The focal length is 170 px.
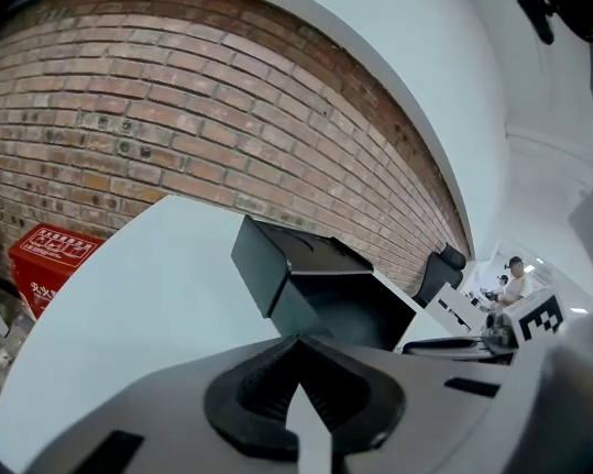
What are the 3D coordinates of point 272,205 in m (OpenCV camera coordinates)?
(-0.085, -0.113, 0.577)

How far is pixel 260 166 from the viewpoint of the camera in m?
0.509

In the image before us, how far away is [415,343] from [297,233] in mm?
264

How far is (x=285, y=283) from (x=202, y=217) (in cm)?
32.5

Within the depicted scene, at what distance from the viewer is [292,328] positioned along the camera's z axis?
153 millimetres

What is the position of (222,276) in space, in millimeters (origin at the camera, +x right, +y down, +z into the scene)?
(-107, 57, 224)

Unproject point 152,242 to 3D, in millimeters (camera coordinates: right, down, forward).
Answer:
(-226, 5, 211)

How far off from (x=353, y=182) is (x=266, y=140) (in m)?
0.383

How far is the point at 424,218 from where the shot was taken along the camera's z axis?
38.88 inches

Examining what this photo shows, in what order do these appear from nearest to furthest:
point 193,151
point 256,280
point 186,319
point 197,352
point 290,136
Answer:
point 197,352, point 186,319, point 256,280, point 193,151, point 290,136

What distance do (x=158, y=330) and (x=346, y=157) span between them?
70.8cm

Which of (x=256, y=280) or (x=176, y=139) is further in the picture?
(x=176, y=139)

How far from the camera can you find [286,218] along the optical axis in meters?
0.619

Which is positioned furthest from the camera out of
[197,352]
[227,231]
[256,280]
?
[227,231]

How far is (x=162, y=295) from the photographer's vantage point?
146 millimetres

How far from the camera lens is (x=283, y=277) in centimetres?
16.8

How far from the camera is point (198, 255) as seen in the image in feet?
0.789

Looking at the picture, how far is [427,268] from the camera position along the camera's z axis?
4.043 feet

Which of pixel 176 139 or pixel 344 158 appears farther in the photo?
pixel 344 158

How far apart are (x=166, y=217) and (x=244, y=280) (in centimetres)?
24.1

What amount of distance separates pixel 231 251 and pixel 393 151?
805 millimetres

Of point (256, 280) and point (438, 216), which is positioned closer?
point (256, 280)

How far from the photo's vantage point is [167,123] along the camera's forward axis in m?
0.351
